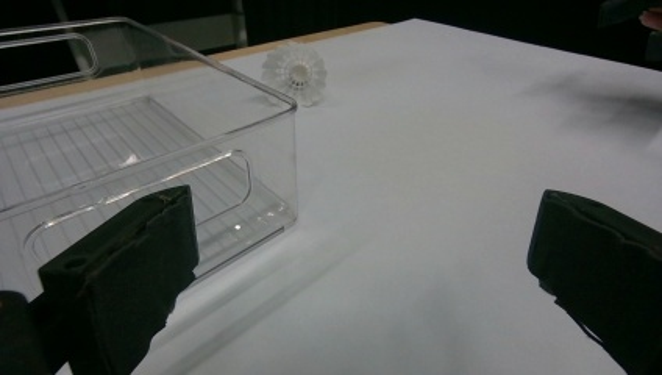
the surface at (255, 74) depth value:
41.8 centimeters
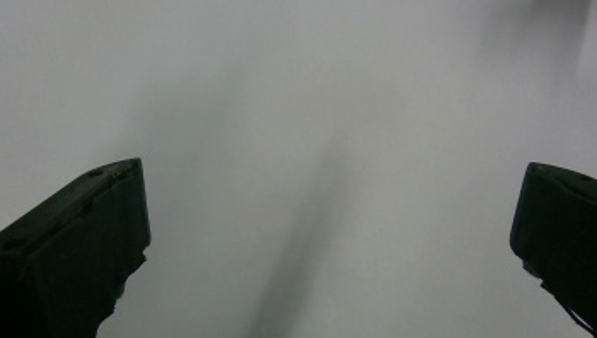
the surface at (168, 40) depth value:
23.1 centimeters
